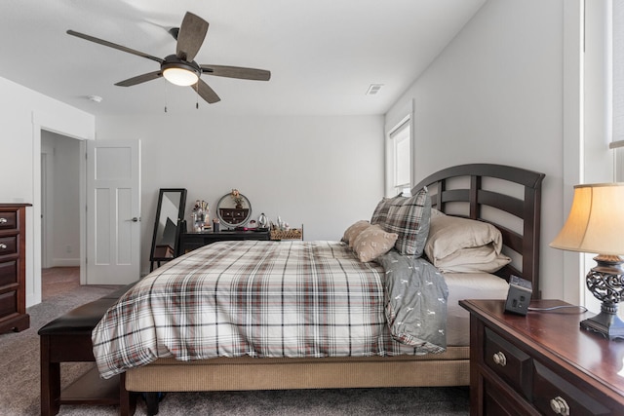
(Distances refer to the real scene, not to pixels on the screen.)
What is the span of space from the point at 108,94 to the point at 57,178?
297 centimetres

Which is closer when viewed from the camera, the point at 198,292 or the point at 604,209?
the point at 604,209

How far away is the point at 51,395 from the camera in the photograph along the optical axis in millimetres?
1576

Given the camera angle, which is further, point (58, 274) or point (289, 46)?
point (58, 274)

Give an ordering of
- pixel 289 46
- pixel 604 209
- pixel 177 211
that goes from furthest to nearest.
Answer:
pixel 177 211 → pixel 289 46 → pixel 604 209

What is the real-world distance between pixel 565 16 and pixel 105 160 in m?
5.04

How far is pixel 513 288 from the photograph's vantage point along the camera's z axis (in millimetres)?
1181

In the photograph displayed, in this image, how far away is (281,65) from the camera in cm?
288

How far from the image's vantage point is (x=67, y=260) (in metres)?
5.45

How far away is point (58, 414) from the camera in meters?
1.62

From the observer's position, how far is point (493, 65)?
196 cm

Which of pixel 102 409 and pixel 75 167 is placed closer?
pixel 102 409

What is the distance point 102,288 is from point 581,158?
5.06 m

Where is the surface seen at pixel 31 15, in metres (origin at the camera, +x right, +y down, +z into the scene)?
(-1.95, -1.34, 2.09)

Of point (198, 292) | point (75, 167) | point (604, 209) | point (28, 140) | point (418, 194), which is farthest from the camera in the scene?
point (75, 167)

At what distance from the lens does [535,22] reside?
5.23 feet

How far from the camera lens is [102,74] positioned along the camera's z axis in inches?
121

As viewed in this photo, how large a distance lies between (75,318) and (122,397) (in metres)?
0.48

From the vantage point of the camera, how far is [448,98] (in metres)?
2.55

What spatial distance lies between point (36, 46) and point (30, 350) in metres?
2.48

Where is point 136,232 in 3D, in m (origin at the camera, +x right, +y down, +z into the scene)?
(-2.50, 0.35, 4.30)

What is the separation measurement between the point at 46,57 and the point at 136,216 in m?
2.16

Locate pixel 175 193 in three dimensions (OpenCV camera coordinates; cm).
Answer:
(-204, -22, 450)
